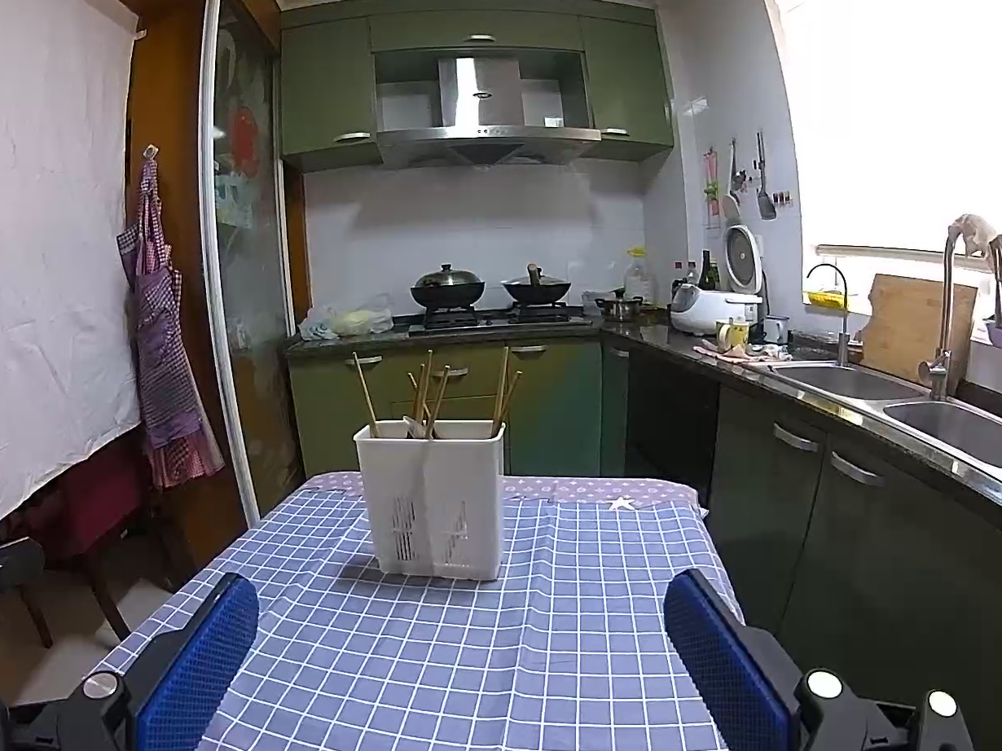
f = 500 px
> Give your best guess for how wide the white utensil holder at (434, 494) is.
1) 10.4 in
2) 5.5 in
2)
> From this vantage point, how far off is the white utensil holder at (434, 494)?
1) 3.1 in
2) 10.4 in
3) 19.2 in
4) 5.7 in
3)
